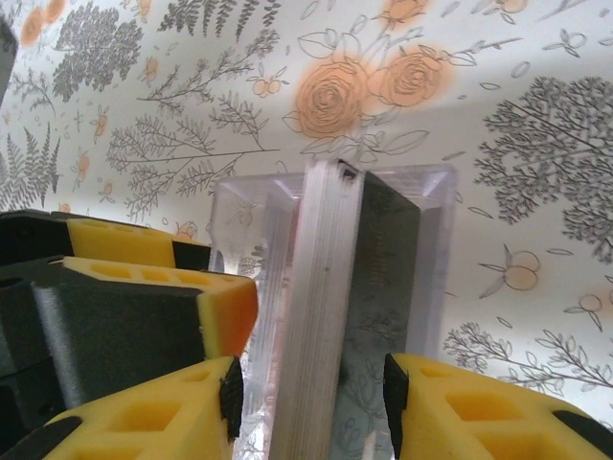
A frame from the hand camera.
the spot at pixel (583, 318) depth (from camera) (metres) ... 0.129
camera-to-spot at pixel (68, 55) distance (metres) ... 0.330
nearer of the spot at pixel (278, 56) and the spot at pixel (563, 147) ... spot at pixel (563, 147)
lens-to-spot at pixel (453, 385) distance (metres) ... 0.072
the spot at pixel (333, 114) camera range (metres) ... 0.190
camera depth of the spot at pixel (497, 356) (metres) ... 0.140
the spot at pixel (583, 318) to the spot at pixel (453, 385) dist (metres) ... 0.089
